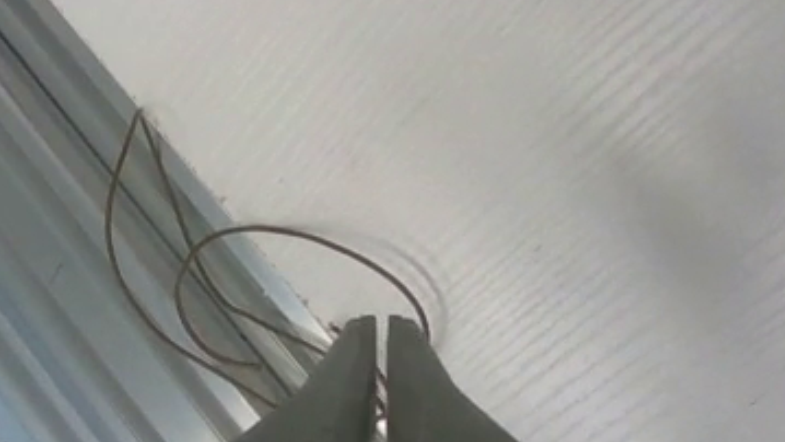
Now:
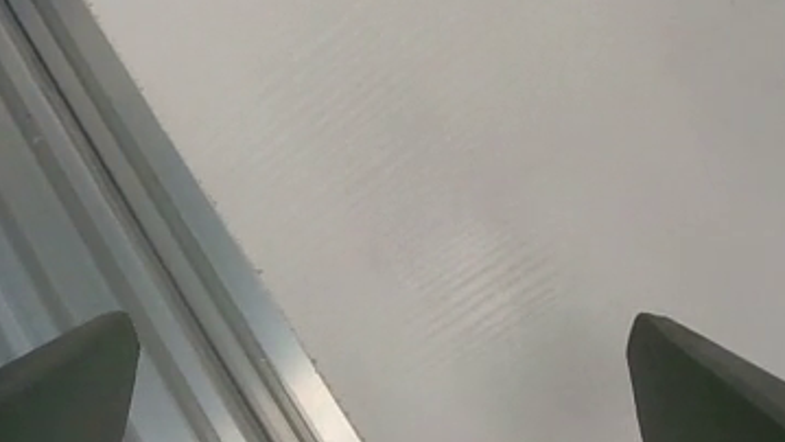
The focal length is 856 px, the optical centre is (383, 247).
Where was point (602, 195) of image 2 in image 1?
[640, 13]
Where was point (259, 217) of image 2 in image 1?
[204, 127]
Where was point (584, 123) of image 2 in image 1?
out of view
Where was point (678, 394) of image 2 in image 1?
on the gripper
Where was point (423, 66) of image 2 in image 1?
out of view
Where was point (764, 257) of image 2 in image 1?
out of view
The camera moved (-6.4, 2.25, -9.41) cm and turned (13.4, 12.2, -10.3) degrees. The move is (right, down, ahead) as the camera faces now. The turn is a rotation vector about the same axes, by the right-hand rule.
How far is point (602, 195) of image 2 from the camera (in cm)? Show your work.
Same point in image 1: (640, 13)
Lens distortion: small
With the camera's turn undone = (640, 13) rotated by (-13.4, -12.2, 10.3) degrees = (463, 254)
Disparity in x = 463 - 602 = -139 px
Pixels from centre = 463 - 383 = 80 px
Depth = (focal length * move right - pixels from centre * move ahead) / disparity = (856 * (-6.4) - 80 * (-9.41)) / (-139) = (-5478.4 - (-752.8)) / (-139) = -4725.6 / (-139) = 34.0 cm
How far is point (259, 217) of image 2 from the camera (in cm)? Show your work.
Same point in image 1: (204, 127)
Lens distortion: small
With the camera's turn undone = (204, 127) rotated by (-13.4, -12.2, 10.3) degrees = (13, 278)
Disparity in x = 13 - 259 = -246 px
Pixels from centre = 13 - 383 = -370 px
Depth = (focal length * move right - pixels from centre * move ahead) / disparity = (856 * (-6.4) - (-370) * (-9.41)) / (-246) = (-5478.4 - 3481.7) / (-246) = -8960.1 / (-246) = 36.4 cm
